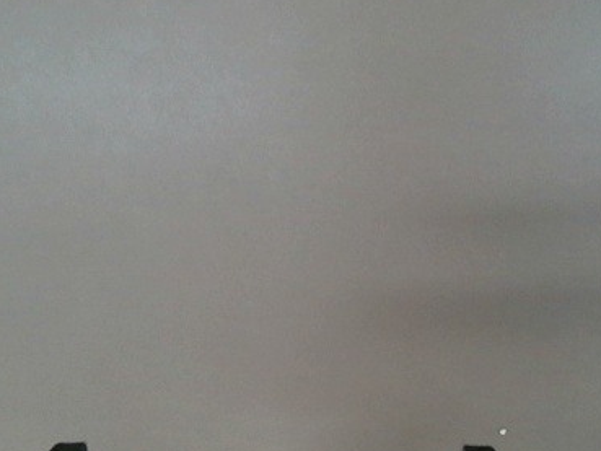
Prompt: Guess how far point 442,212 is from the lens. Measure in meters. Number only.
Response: 0.612

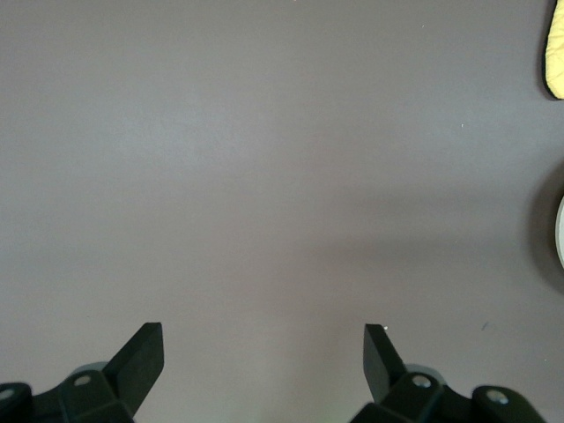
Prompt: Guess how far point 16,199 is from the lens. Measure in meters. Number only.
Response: 0.627

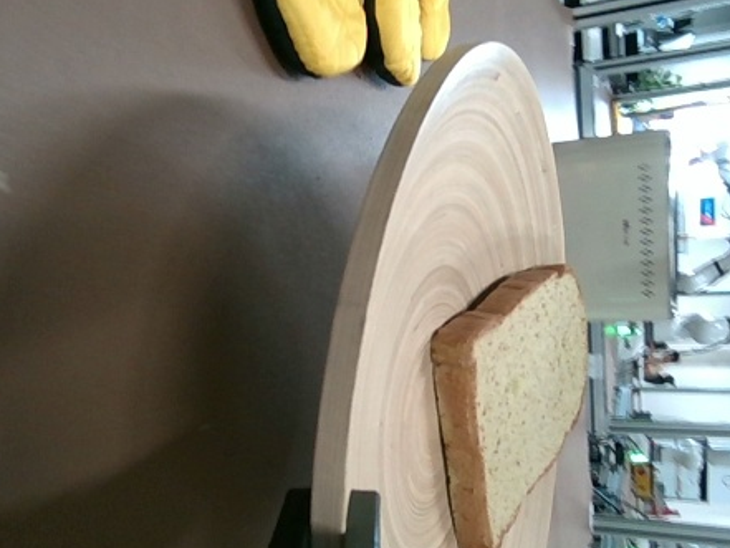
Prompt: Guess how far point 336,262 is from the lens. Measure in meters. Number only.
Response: 0.330

